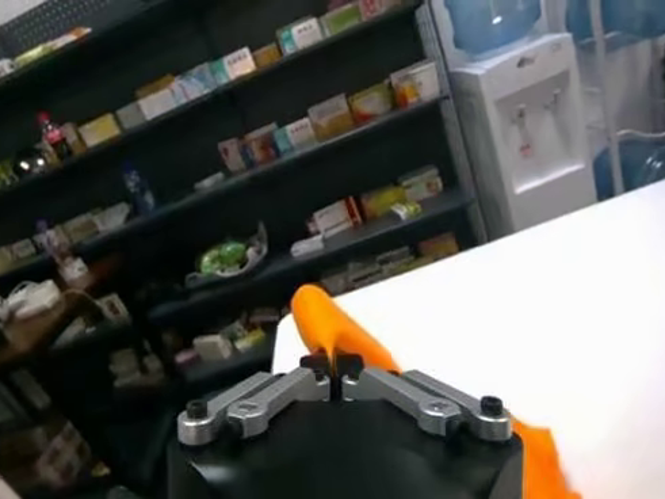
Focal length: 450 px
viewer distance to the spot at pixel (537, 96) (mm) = 1426
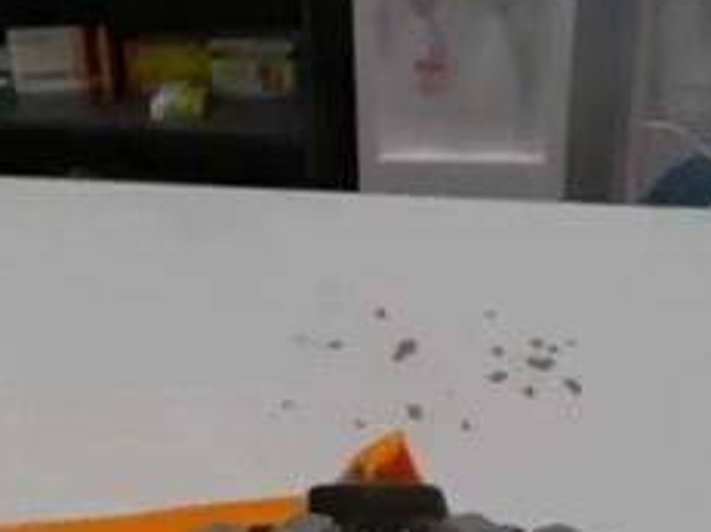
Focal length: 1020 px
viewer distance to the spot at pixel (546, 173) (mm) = 1447
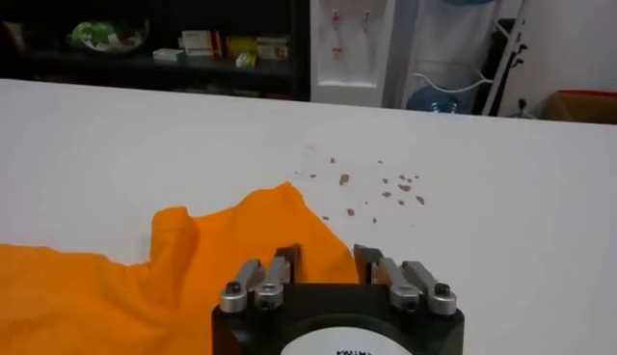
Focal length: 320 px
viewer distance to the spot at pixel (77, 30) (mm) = 1450
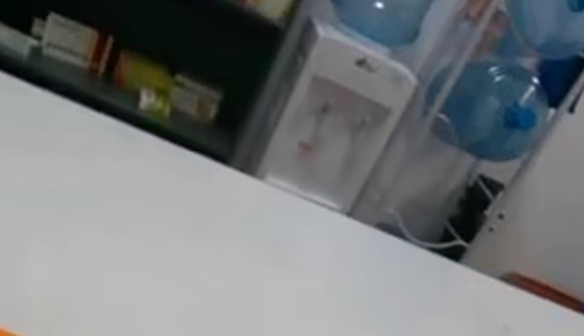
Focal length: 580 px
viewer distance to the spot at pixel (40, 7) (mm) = 1746
